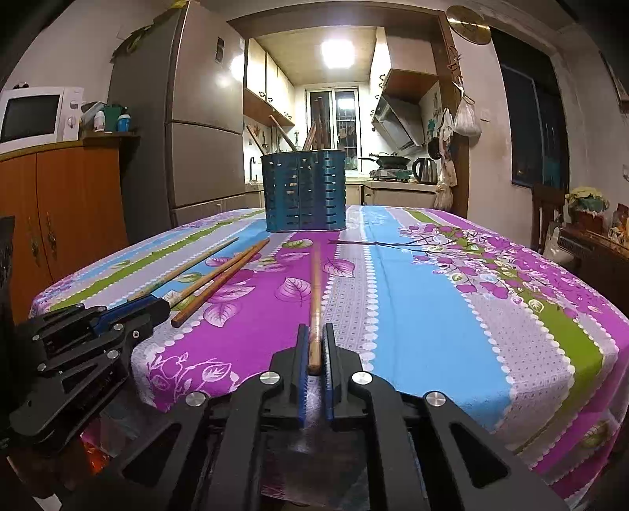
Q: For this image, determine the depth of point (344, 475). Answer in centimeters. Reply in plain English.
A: It's about 9.0 centimetres away.
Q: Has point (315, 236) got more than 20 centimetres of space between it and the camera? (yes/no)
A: yes
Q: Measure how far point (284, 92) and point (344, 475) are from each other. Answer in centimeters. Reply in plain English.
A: roughly 335.1 centimetres
